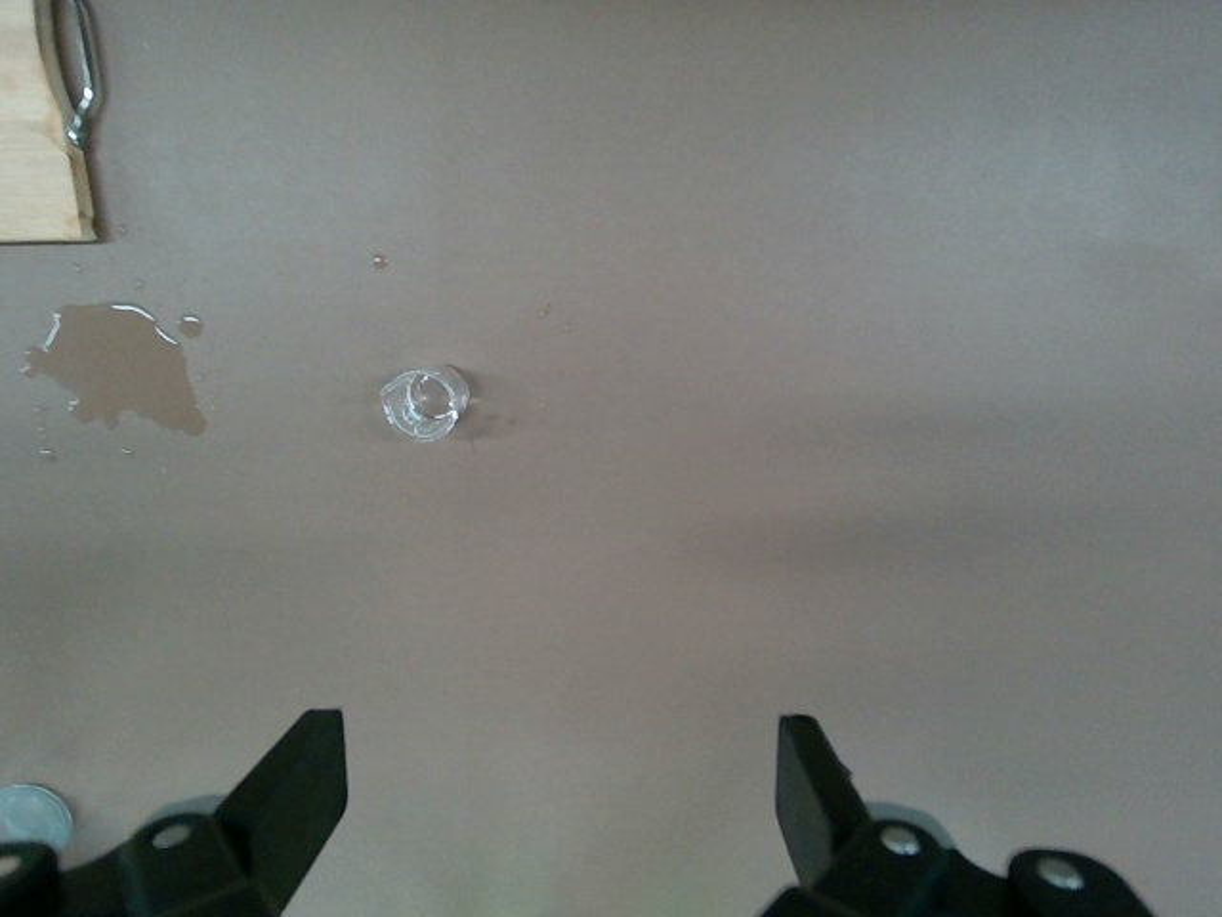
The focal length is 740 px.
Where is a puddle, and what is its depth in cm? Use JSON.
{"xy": [107, 354], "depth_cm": 53.9}
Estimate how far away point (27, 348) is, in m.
0.536
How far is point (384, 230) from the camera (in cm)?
52.3
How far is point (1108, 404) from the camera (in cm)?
57.1
